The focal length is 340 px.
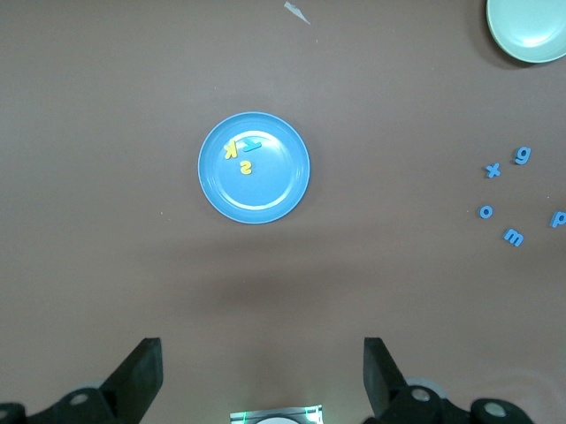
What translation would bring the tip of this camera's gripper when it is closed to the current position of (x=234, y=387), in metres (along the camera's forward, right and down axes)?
(0.548, -0.096, 0.297)

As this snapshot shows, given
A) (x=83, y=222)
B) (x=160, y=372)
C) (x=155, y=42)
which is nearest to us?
(x=160, y=372)

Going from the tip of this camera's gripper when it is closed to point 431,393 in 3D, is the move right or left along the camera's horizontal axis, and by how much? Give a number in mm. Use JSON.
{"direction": "right", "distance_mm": 55}

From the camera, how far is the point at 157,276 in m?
0.660

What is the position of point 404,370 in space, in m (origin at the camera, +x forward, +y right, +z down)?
(0.725, 0.253, 0.330)

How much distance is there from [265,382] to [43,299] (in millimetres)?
469

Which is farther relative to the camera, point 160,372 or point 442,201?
point 442,201

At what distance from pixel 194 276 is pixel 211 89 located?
13.72 inches

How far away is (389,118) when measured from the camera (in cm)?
62.9

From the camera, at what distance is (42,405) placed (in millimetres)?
697

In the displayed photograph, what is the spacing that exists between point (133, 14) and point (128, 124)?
0.182 meters

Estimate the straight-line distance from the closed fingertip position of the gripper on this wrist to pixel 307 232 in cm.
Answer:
50.0

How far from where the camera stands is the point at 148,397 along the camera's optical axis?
136mm

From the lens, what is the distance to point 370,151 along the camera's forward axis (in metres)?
0.639

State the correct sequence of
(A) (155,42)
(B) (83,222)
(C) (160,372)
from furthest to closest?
(B) (83,222) > (A) (155,42) > (C) (160,372)

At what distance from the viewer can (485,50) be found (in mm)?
614

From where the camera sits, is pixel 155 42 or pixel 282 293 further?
pixel 282 293

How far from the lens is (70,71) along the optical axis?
1.923ft

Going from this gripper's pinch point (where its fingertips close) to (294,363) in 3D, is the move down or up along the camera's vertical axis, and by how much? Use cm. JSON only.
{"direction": "down", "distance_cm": 24.5}

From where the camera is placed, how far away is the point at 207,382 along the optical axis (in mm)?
707

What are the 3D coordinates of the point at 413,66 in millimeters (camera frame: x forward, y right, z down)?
(614, 230, -269)

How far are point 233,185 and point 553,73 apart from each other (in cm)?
62.6

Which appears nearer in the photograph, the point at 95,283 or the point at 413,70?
the point at 413,70

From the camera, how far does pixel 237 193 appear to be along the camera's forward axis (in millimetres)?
631

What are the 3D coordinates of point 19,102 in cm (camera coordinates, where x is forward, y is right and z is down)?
(59.1, -46.3, -19.8)

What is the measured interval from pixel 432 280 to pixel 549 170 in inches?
12.22

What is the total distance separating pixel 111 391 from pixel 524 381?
0.912 meters
